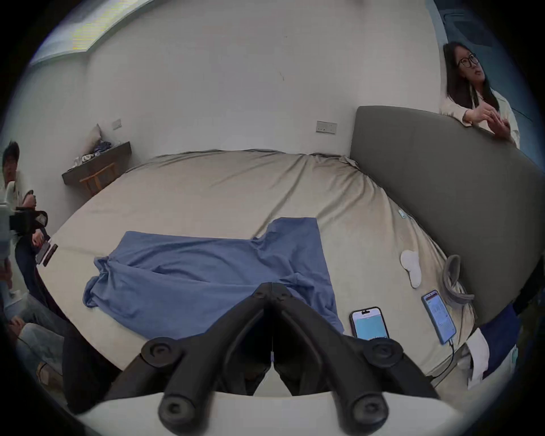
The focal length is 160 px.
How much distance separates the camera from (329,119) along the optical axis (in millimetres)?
1135

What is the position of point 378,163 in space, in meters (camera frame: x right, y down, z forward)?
(0.674, -0.349, 0.851)

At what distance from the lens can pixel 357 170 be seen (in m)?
1.074

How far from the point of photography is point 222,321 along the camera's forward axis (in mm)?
67

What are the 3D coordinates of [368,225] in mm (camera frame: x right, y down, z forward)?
(353, 25, 531)

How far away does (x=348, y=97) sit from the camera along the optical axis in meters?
0.999

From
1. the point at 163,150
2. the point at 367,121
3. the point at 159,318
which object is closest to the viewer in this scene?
the point at 159,318

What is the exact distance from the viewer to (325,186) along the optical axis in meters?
0.772

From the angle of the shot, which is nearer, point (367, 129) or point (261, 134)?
point (367, 129)

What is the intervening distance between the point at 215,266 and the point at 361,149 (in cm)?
125.5

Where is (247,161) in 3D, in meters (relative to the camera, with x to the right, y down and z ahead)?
(-0.173, -0.396, 1.065)

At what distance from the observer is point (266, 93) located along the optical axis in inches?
40.66

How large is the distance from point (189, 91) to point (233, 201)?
3.976 feet

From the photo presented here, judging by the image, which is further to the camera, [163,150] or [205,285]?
[163,150]

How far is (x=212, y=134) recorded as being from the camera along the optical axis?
4.051ft

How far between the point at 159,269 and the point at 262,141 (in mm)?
1251

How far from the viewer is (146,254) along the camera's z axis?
1.201 ft

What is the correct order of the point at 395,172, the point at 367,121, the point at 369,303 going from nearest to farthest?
the point at 369,303 → the point at 395,172 → the point at 367,121

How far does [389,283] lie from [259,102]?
1.396m

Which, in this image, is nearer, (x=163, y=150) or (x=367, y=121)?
(x=367, y=121)

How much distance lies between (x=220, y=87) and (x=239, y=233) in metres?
1.261

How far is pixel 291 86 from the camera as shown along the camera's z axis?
0.989 metres

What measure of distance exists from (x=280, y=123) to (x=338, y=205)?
0.936m
